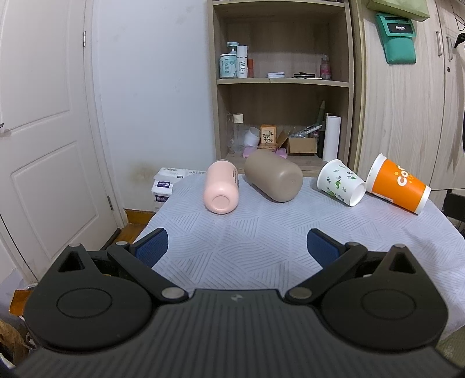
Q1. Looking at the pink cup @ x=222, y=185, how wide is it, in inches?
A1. Around 2.3 inches, I'd say.

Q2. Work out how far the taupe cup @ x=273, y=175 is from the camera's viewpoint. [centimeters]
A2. Somewhere near 36.8 centimeters.

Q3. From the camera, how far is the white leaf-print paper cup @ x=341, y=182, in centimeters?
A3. It's 35.9 centimeters away.

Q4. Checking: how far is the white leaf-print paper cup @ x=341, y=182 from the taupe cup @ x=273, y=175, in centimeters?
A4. The distance is about 12.7 centimeters.

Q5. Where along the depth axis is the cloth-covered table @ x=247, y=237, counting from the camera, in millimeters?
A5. Approximately 303 millimeters.

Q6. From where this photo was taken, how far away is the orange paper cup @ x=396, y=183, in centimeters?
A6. 32.7 centimeters, roughly.

